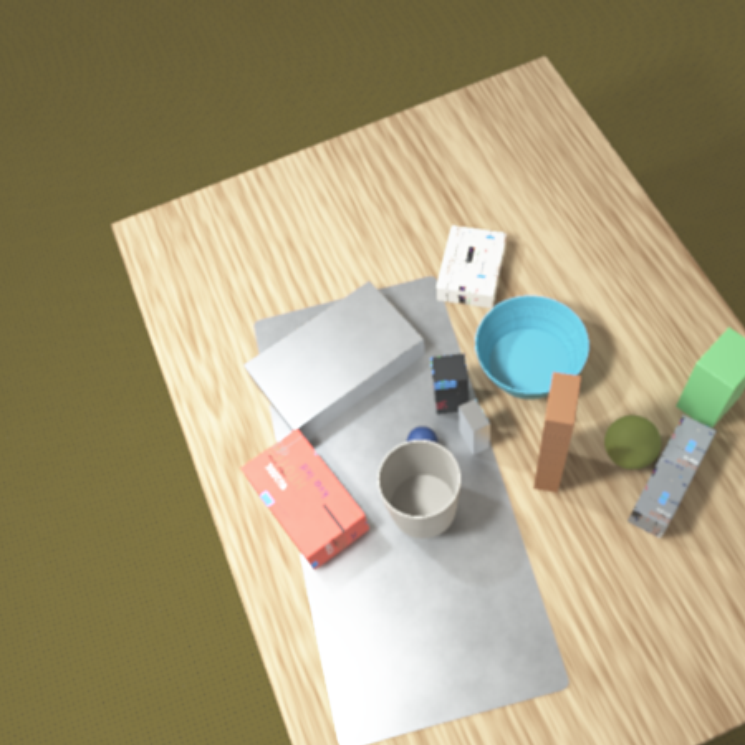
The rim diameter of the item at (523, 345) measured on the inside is 13.9 centimetres.
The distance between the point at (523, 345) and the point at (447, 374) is 15.7 centimetres.
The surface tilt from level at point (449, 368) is 0 degrees.
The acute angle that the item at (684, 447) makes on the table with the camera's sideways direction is 57 degrees.
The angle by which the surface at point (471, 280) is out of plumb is 90 degrees.
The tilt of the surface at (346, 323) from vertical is 90 degrees.
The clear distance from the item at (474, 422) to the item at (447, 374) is 2.0 centimetres.
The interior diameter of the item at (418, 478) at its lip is 9.2 centimetres.
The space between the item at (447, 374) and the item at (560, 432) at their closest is 10.2 centimetres.
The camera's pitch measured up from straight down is 28 degrees.
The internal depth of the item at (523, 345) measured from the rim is 5.3 centimetres.
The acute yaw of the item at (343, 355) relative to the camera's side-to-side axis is 36 degrees.
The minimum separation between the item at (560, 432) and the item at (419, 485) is 9.1 centimetres.
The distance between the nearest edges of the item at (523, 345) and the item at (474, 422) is 4.0 centimetres.
